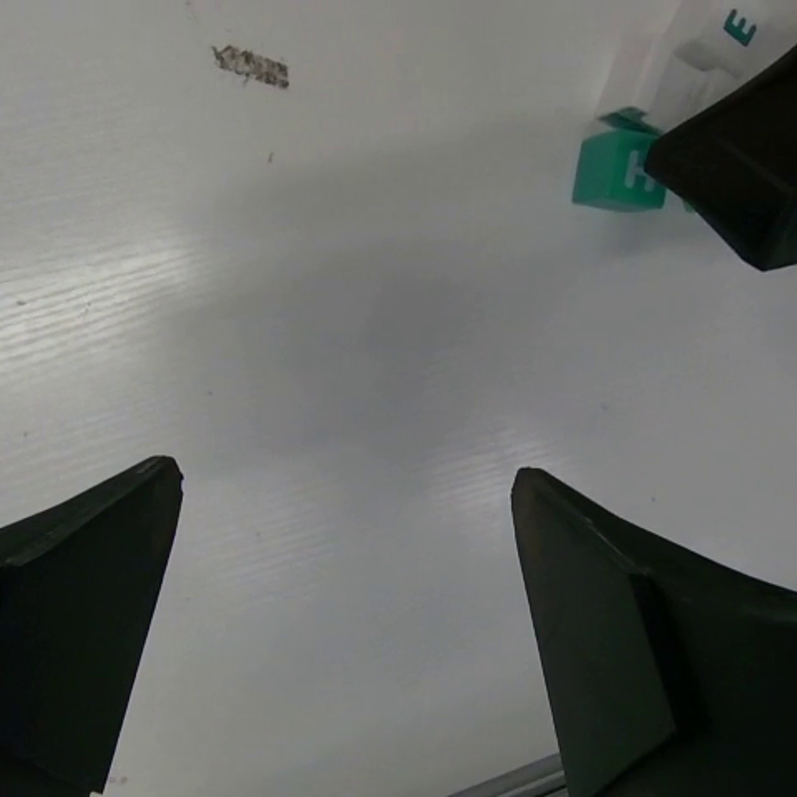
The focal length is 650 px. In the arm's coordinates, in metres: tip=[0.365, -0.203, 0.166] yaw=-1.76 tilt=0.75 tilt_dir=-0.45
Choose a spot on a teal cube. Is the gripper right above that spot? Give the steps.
Teal cube: at (613, 181)
Where the gripper would land: (279, 386)
Gap right in the picture ≈ 0.141 m
Gap up in the picture ≈ 0.090 m
Picture right, in the arm's axes = (cos(yaw), sin(yaw)) = (cos(-1.76), sin(-1.76)) = (-0.188, -0.982)
Picture up, in the arm's axes = (-sin(yaw), cos(yaw)) = (0.982, -0.188)
Move = gap right * picture right + gap up * picture up = 0.141 * (-0.188, -0.982) + 0.090 * (0.982, -0.188) = (0.062, -0.155) m
Target = tip + move = (0.365, -0.203) + (0.062, -0.155) = (0.427, -0.358) m
Length of the move = sqrt(0.062^2 + (-0.155)^2) = 0.167 m
Lined up (within 0.02 m)? 0.167 >= 0.02, so no
